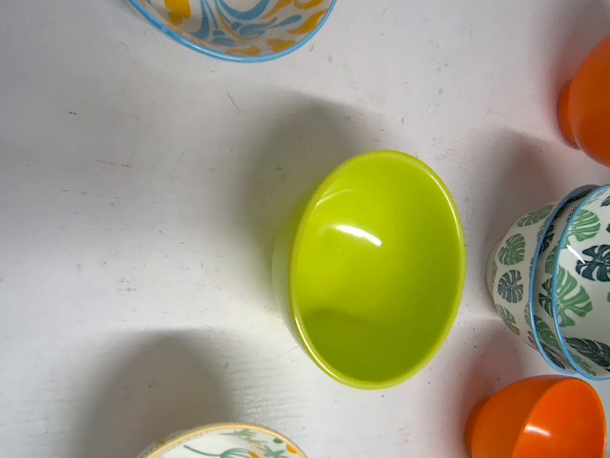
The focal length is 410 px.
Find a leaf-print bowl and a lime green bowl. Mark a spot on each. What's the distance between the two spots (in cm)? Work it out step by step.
Leaf-print bowl: pixel (603, 270), depth ≈ 30.7 cm
Lime green bowl: pixel (376, 262), depth ≈ 24.9 cm
Offset in the image plane ≈ 19.0 cm
Depth offset = 30.7 - 24.9 = 5.8 cm
Straight-line distance = √(offset in the image plane² + depth offset²) = √(19.0² + 5.8²) = 19.9 cm
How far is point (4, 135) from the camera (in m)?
0.183
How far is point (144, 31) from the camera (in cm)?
20.5
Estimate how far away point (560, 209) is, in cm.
26.5
